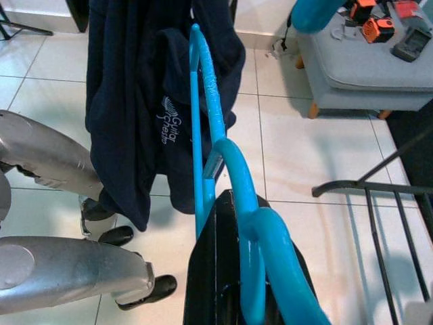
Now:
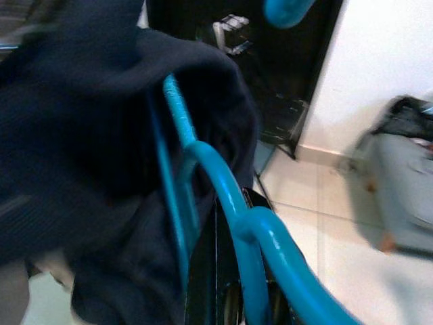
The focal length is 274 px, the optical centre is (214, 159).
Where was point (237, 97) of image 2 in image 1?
moved
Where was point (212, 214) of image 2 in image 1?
on the gripper
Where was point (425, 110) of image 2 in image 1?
out of view
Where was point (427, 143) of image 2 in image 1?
[347, 11]
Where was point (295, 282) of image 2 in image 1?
on the gripper
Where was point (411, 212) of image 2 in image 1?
[331, 77]
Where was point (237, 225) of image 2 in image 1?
on the gripper
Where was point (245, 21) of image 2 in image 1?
out of view
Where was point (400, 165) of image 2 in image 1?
[324, 36]
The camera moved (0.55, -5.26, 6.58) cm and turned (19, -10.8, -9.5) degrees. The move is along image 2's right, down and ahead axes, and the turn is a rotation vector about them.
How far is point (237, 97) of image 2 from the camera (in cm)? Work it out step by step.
Same point in image 1: it moved, so can't triangulate
Depth by eye: about 13.5 cm
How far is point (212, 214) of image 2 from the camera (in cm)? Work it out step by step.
Same point in image 1: it moves with the camera, so can't triangulate
Depth by eye: about 8.1 cm
